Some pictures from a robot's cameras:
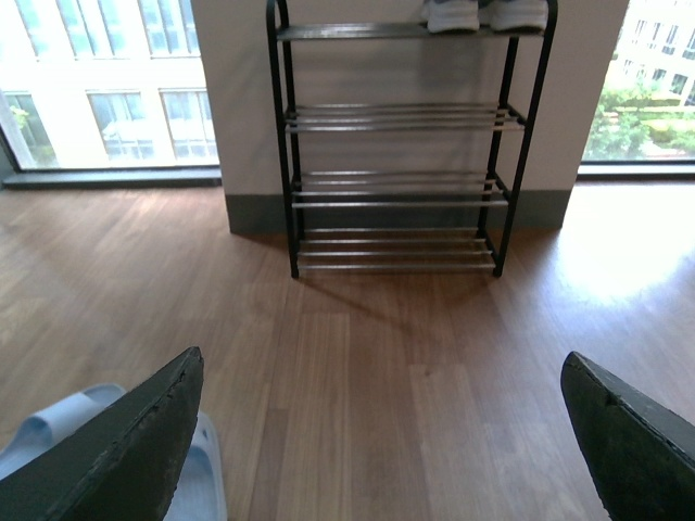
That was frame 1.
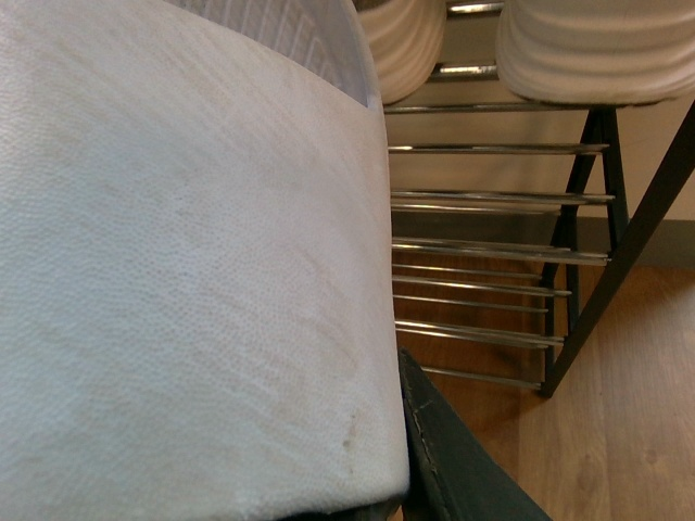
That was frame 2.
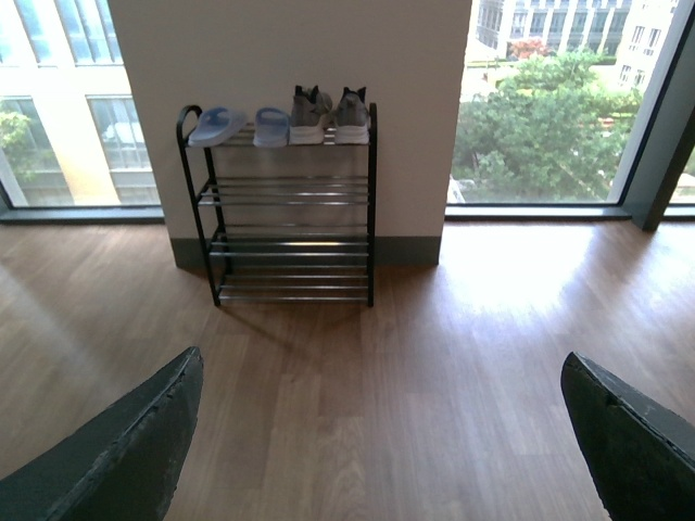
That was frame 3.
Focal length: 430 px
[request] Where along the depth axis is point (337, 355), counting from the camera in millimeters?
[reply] 1133 millimeters
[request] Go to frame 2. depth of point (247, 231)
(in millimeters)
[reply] 61 millimeters
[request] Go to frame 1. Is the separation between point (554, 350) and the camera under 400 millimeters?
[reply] no
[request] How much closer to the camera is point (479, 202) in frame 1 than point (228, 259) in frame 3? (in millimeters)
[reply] 427 millimeters
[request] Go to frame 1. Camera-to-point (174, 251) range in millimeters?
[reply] 1111 millimeters
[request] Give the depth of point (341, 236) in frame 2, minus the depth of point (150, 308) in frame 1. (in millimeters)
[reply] -833 millimeters
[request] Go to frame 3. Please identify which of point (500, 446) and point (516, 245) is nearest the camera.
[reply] point (500, 446)
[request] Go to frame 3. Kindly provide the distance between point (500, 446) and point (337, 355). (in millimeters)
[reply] 440 millimeters
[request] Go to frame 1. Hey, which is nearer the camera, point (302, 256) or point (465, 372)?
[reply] point (465, 372)
